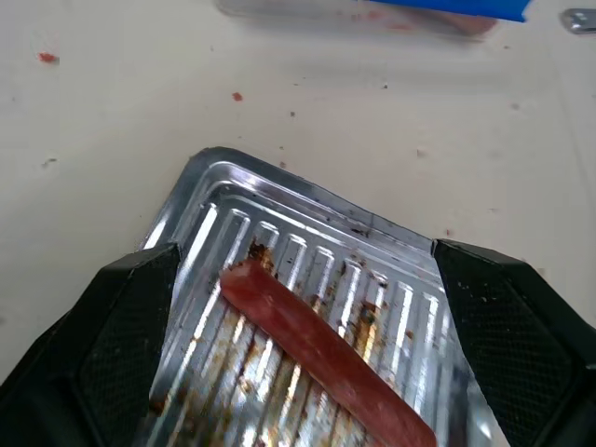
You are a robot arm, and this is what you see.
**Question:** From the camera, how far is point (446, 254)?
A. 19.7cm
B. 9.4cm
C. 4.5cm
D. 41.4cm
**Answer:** B

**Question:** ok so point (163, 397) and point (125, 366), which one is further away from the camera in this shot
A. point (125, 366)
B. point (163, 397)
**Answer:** B

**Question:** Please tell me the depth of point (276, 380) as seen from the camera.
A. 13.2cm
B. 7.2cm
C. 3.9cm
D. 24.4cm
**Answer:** A

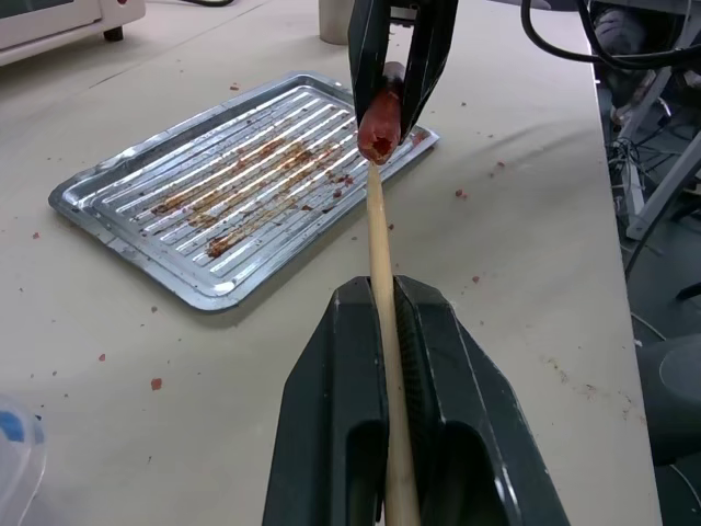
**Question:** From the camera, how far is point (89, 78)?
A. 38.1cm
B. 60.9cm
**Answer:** A

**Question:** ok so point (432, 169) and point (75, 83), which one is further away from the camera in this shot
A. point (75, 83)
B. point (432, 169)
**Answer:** A

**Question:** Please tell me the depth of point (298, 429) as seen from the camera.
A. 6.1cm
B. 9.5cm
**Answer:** A

